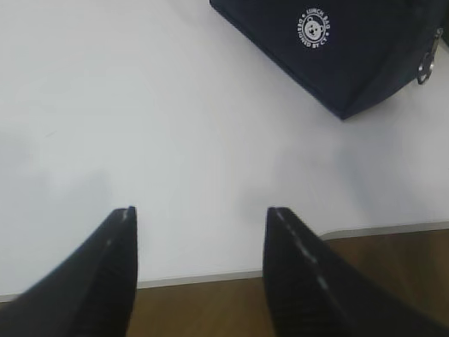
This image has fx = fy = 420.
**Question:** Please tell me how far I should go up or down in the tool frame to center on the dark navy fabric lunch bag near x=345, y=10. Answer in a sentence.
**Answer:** Move the gripper 0.046 metres up.

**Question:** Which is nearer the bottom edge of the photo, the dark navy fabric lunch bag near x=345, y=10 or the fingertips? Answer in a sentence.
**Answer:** The fingertips are nearer the bottom of the photo than the dark navy fabric lunch bag near x=345, y=10.

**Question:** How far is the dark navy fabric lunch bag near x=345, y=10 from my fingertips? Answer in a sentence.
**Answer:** That's about 0.246 metres.

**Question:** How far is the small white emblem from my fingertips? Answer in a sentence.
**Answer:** That's about 0.261 metres.

